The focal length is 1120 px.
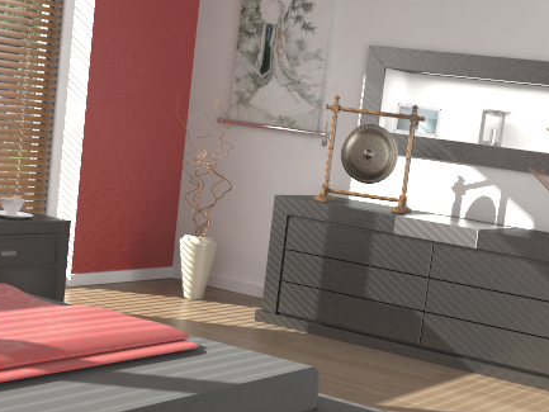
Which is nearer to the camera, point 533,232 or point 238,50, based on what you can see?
point 533,232

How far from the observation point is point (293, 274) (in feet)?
17.2

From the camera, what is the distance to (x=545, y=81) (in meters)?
5.13

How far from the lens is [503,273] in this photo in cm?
467

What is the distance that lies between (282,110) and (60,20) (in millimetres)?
1187

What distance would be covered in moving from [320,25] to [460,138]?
92 cm

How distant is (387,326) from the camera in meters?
4.98

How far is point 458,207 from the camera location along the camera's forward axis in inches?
212

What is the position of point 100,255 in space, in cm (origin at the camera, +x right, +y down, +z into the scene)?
(-89, 26, 588)

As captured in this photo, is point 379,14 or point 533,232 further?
point 379,14

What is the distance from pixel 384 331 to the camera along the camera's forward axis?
16.3 feet

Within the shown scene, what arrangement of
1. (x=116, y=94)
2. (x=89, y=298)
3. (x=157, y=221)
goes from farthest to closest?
(x=157, y=221), (x=116, y=94), (x=89, y=298)

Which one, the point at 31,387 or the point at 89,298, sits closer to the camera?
the point at 31,387

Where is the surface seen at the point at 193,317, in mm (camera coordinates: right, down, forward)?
(-377, 522, 5258)

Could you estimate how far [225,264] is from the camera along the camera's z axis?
617cm

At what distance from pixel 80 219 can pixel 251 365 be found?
2.87m

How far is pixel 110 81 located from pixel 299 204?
48.7 inches

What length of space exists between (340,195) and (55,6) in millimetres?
1677

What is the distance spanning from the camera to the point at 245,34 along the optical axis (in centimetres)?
607

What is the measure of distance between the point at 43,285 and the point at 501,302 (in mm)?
1963

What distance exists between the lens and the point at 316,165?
5.84 m

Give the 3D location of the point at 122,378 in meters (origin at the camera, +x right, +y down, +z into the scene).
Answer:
(-0.37, 0.42, 2.73)

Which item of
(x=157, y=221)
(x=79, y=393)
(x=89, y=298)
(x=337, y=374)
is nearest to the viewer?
(x=79, y=393)
